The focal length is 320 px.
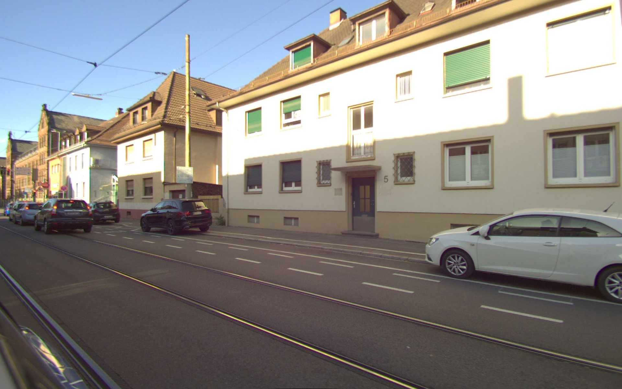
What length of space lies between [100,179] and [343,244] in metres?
34.7

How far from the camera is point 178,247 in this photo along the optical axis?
1100 cm

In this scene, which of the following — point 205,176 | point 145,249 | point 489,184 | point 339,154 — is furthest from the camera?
point 205,176

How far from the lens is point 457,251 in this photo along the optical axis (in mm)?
6507

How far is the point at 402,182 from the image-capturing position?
1147cm

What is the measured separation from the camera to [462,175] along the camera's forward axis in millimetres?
10308

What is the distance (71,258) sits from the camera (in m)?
8.76

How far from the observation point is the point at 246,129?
17.3m

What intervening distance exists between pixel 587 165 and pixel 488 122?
103 inches

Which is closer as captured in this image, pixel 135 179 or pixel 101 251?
pixel 101 251

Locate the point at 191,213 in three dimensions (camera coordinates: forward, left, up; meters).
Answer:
(14.58, 5.18, -0.86)

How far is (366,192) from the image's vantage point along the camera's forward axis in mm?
15026

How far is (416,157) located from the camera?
11.0m

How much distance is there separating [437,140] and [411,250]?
11.8 feet

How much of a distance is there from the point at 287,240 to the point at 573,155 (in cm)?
928

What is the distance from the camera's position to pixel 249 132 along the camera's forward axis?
1733 cm

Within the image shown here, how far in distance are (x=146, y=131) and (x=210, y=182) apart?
233 inches

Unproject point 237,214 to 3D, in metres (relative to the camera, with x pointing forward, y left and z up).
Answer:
(17.62, 3.76, -1.12)

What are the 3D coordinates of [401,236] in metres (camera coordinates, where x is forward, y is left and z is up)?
(11.31, -3.35, -1.47)

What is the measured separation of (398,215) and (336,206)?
2.69 meters

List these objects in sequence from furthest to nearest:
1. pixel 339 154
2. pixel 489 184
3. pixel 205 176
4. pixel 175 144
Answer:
pixel 205 176
pixel 175 144
pixel 339 154
pixel 489 184

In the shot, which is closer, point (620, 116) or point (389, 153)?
point (620, 116)

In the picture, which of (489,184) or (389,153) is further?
(389,153)
